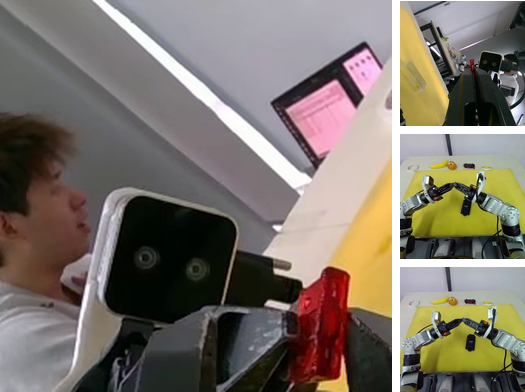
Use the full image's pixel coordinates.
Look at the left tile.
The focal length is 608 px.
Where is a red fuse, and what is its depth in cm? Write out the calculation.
Pixel: (318, 326)
Opposite edges: (314, 382), (327, 269)
Size in pixels = √((327 - 314)² + (382 - 269)²) = 114 px
Actual size ≈ 1.9 cm
Distance = focal length · actual size / size in pixels = 608 · 1.9 / 114 = 10.1 cm
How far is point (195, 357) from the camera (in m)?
0.079
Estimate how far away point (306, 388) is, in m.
0.109
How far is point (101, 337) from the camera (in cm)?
21.3
